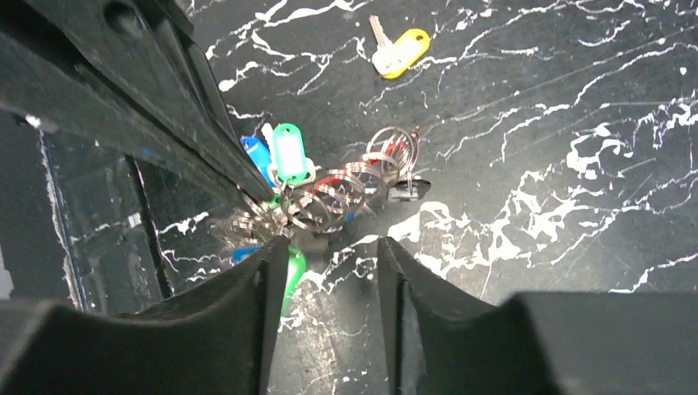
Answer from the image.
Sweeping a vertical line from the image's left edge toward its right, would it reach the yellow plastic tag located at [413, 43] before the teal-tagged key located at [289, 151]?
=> no
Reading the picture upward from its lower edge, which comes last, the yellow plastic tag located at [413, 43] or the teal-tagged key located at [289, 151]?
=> the yellow plastic tag
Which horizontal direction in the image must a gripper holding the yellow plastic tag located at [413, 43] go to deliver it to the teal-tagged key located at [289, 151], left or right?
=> left
